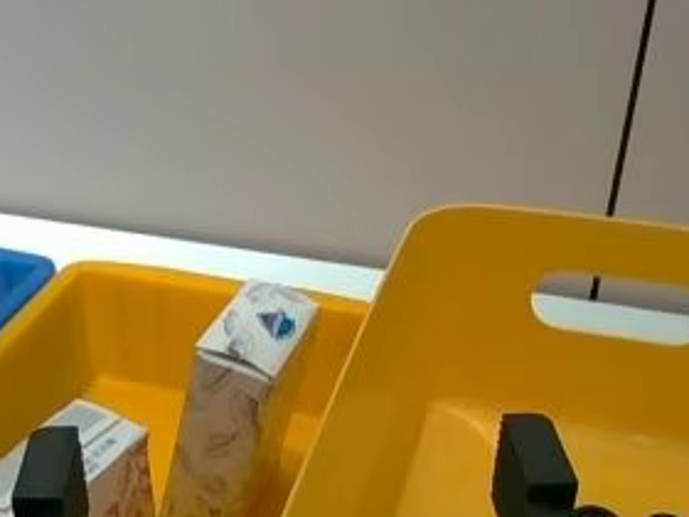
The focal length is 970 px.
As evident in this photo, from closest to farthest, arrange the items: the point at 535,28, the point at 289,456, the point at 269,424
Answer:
the point at 269,424 → the point at 289,456 → the point at 535,28

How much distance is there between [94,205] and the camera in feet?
2.14

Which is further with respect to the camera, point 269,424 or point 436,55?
point 436,55

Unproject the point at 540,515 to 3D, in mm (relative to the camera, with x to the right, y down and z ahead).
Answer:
(33, 43, 163)

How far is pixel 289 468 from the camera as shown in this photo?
1.482ft

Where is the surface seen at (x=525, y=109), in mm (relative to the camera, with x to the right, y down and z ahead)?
(96, -79, 539)

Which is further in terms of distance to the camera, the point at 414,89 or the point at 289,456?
the point at 414,89

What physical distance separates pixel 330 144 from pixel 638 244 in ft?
0.71

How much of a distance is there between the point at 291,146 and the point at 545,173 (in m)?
0.15

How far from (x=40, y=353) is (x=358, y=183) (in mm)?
224

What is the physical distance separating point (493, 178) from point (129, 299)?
0.22 metres

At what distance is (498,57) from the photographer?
528 mm

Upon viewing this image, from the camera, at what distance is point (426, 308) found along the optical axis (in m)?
0.44

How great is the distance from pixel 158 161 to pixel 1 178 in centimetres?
12.8

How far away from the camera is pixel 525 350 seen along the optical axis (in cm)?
46.0

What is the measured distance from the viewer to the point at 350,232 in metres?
0.61

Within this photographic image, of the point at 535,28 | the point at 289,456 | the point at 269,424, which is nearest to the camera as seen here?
the point at 269,424

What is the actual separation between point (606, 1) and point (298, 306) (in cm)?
23.0

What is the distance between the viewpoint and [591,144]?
0.54 meters

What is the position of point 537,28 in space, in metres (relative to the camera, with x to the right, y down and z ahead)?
(0.097, -0.117, 0.515)

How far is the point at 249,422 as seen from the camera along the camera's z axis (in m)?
0.38

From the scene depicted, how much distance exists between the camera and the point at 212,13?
558 millimetres
